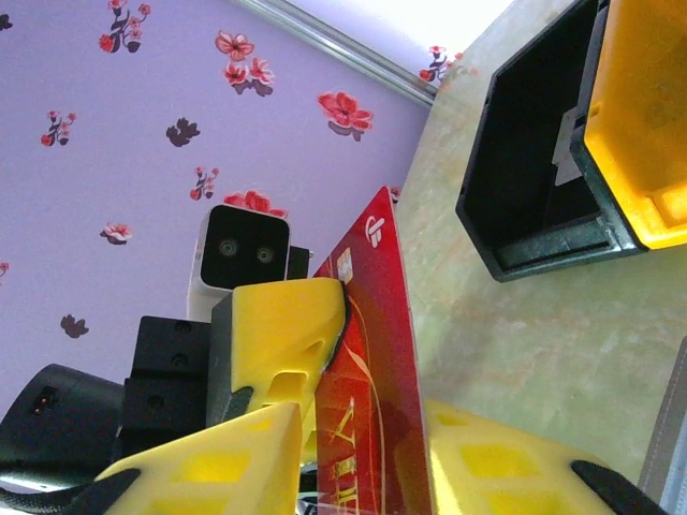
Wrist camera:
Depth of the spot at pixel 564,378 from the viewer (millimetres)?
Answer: It's about 266 mm away.
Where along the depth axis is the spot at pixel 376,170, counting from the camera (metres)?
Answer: It's 0.839 m away.
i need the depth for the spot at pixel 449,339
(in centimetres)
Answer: Somewhere near 40.9 cm.
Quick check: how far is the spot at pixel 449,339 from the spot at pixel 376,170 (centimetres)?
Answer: It's about 50.3 cm.
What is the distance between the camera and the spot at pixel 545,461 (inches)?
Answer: 2.5 in.
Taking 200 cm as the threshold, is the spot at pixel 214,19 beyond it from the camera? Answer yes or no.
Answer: no
